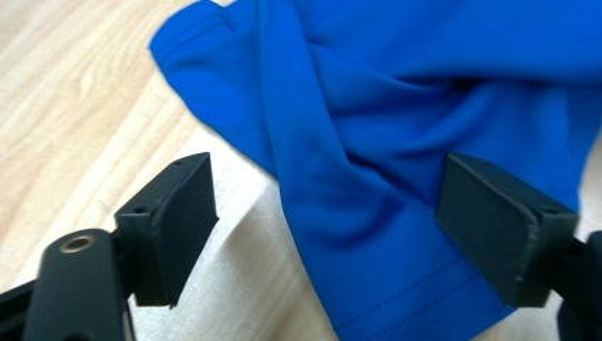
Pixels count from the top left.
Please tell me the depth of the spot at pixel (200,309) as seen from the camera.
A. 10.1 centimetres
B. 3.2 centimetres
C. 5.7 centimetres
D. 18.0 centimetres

A. 10.1 centimetres

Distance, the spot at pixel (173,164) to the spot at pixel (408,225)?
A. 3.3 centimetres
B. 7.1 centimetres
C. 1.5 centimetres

B. 7.1 centimetres

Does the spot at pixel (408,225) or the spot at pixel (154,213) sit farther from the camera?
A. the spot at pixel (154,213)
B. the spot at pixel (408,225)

B. the spot at pixel (408,225)

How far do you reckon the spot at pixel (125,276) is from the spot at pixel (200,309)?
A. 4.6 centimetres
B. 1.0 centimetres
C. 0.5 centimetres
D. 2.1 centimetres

A. 4.6 centimetres

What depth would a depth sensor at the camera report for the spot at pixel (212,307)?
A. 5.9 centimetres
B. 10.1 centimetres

B. 10.1 centimetres

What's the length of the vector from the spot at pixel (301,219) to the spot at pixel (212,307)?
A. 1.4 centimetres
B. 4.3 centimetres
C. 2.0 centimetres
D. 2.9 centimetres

B. 4.3 centimetres

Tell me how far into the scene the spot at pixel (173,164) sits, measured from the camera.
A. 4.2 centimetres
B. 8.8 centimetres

B. 8.8 centimetres

